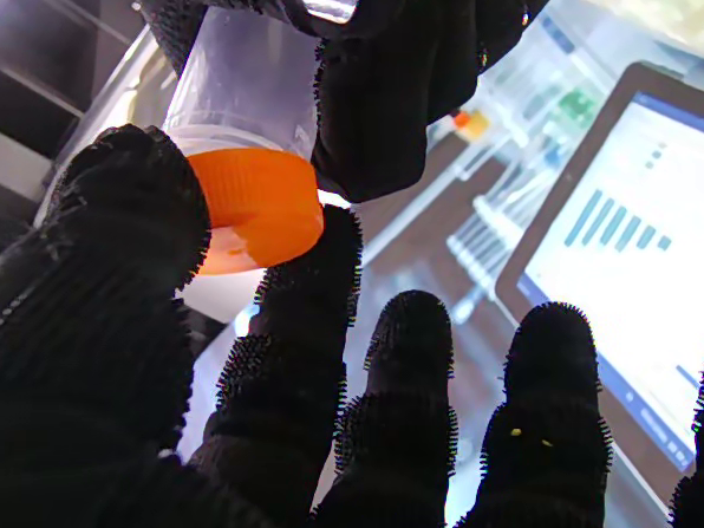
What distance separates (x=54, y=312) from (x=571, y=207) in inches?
33.14

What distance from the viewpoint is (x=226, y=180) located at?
116mm

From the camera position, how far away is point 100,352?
69mm

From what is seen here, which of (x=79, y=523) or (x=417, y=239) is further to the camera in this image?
(x=417, y=239)

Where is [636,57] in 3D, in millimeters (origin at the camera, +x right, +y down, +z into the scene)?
(392, -285, 897)

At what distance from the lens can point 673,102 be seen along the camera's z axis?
81.8cm

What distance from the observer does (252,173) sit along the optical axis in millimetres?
118

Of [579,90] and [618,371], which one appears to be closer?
[618,371]

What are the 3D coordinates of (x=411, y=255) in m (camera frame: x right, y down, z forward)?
(0.093, -0.013, 1.007)

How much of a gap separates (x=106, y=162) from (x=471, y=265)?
0.850 meters

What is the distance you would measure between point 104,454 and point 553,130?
37.36 inches

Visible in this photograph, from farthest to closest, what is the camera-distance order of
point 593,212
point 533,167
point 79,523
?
1. point 533,167
2. point 593,212
3. point 79,523

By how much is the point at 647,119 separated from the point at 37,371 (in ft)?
2.926

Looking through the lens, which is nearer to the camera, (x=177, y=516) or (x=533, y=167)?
(x=177, y=516)

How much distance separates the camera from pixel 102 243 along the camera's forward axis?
0.249 ft

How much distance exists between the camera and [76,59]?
4.191 meters

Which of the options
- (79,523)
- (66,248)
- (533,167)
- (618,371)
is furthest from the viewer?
(533,167)

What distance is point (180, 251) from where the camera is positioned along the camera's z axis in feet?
0.272

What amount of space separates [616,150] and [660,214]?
127 millimetres

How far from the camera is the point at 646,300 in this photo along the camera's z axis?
0.710 meters

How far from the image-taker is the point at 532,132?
0.963 meters

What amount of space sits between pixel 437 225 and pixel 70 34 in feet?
13.049

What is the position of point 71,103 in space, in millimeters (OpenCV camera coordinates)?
(-1815, -1036, 4209)
